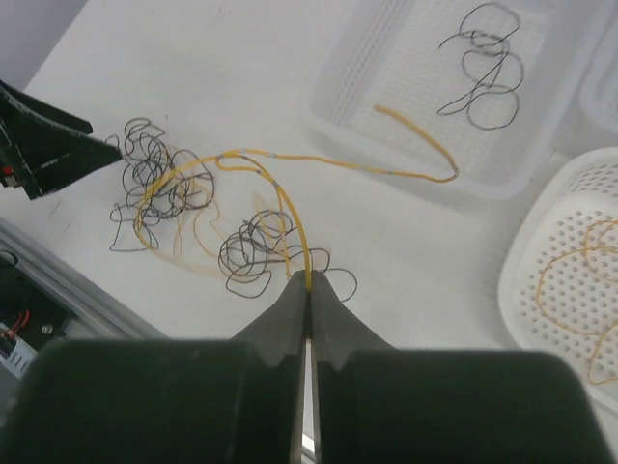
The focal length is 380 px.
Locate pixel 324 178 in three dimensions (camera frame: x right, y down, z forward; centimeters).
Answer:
(2.0, -8.1, 51.9)

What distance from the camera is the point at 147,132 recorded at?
59.2 centimetres

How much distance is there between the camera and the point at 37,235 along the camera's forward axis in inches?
23.12

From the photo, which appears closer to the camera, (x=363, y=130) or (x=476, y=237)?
(x=476, y=237)

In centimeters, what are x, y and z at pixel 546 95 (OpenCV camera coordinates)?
(26.2, -15.8, 41.5)

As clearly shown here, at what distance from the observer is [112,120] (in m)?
0.612

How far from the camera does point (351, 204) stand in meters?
0.504

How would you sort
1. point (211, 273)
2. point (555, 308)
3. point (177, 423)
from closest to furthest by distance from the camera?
point (177, 423), point (555, 308), point (211, 273)

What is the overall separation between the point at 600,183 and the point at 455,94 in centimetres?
20.5

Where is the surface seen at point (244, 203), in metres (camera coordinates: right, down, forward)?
(-0.092, -0.047, 0.533)

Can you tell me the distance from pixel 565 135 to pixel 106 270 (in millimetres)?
632

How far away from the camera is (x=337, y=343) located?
2.96 inches

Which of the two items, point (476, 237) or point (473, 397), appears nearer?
point (473, 397)

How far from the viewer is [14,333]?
1.779ft

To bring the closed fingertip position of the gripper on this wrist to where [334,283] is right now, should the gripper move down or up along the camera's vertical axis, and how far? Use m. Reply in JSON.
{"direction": "down", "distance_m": 0.042}

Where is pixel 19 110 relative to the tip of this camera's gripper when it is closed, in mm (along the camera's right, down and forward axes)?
(-223, -115, 139)

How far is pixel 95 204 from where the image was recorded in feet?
1.900

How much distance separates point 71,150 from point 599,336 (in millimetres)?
567

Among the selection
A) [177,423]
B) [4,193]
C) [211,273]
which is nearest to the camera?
[177,423]

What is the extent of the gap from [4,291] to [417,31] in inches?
27.06

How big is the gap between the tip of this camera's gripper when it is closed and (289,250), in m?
0.356

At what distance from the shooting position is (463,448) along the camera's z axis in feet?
0.091

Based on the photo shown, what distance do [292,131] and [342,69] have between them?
114mm

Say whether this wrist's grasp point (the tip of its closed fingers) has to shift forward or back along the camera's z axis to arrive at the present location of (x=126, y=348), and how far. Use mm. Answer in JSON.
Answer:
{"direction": "back", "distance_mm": 116}

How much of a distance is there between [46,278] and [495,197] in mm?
623

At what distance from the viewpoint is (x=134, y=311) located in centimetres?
52.6
